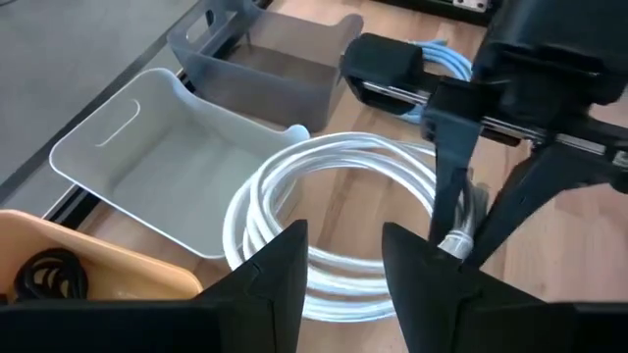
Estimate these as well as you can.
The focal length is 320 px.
Input: Which has more distance from the camera: point (100, 46) or point (404, 262)?
Output: Point (100, 46).
Input: How much distance separates the camera from point (67, 114)?
Output: I'd say 163.3 centimeters.
Input: Tell me: point (573, 98) or point (261, 242), which is nearer the camera?
Output: It looks like point (573, 98) is nearer.
Input: Depth estimate for point (299, 116), please.
Output: Depth: 36.8 centimeters.
Input: how far point (261, 242) from point (100, 46)
Output: roughly 223.9 centimeters
Input: distance from camera to point (544, 70)?
Output: It's about 13.8 centimeters away.
